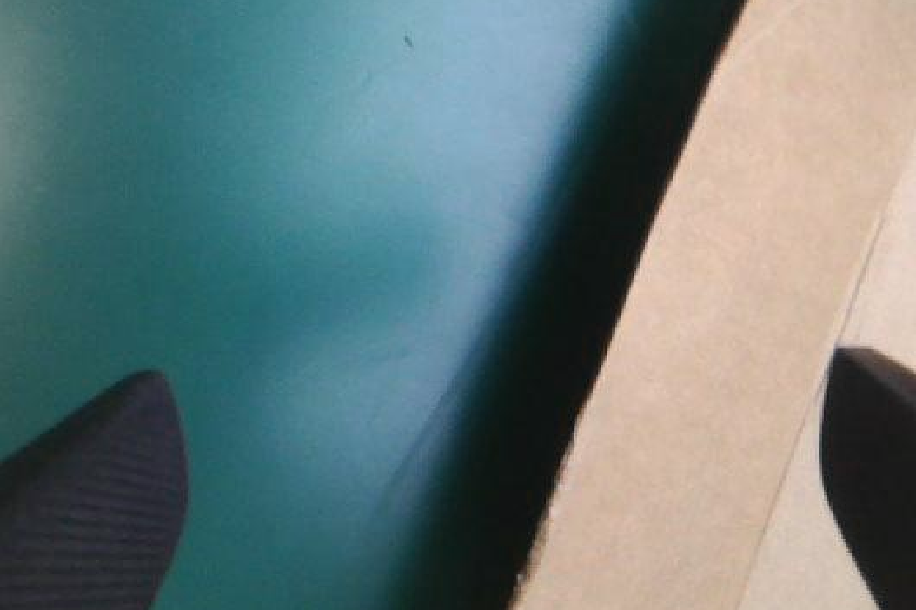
the box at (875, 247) lateral side vs the fingertips: right
axial distance tip to the box (inches): 5.8
